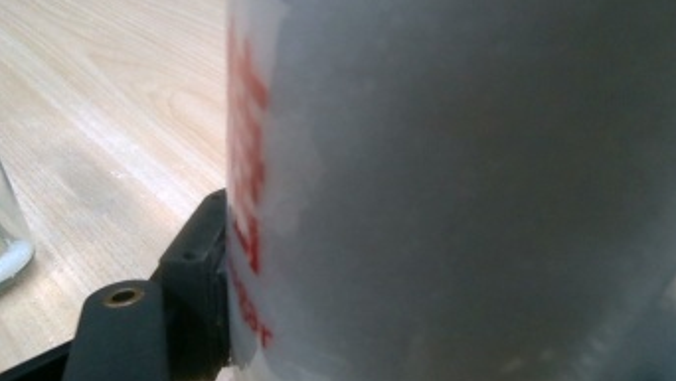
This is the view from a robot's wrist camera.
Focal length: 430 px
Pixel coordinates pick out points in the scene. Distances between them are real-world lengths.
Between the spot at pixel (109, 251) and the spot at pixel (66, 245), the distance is 1.9 cm.
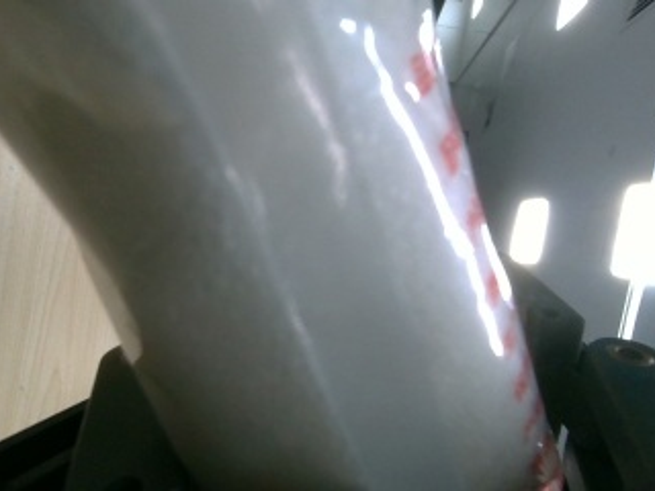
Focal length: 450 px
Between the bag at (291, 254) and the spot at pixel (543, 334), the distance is 5.5 cm.
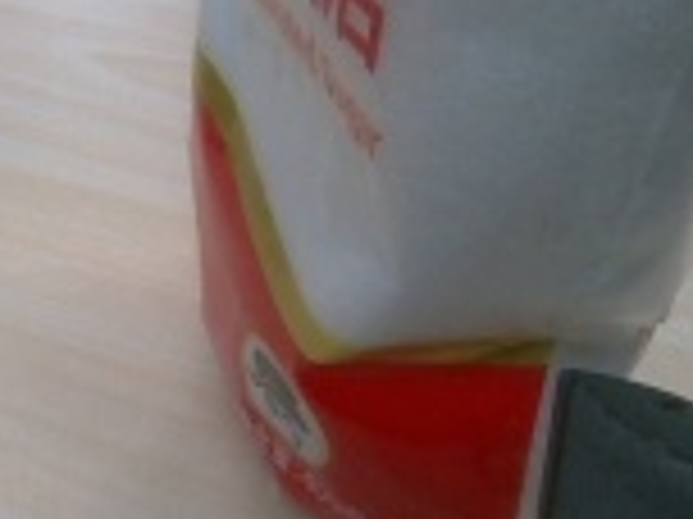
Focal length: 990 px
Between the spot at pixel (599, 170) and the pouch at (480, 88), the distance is 1.4 cm.
